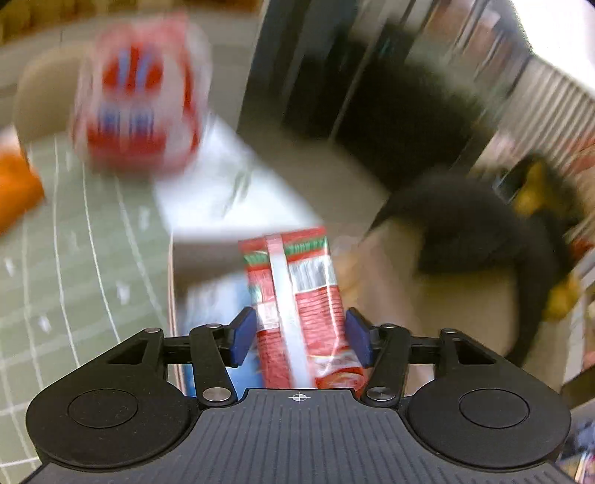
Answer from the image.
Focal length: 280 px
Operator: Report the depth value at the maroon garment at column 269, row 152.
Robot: maroon garment not found
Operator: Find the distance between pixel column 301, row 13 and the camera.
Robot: around 2080 mm
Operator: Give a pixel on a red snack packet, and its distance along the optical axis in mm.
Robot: column 298, row 298, 156 mm
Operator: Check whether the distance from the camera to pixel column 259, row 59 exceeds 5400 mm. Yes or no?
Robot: no
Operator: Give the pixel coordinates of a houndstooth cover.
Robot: no houndstooth cover in view
